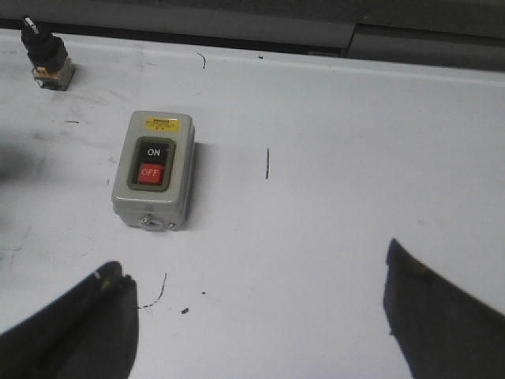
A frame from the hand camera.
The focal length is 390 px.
How far should I advance the hand so its fingertips are level with the grey switch box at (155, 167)? Answer in cm.
roughly 20.7 centimeters
Which way to the grey switch box from the tool tip, left or right?
left
